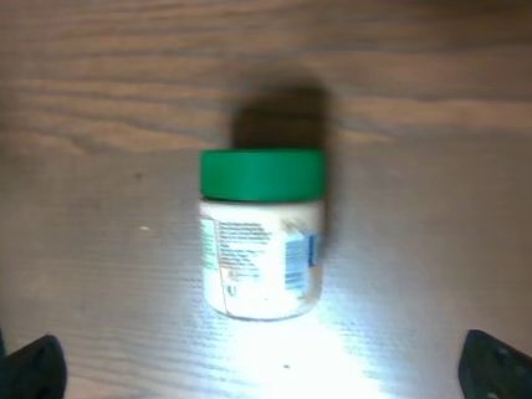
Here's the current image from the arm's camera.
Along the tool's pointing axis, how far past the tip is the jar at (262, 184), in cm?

About 10.4 cm.

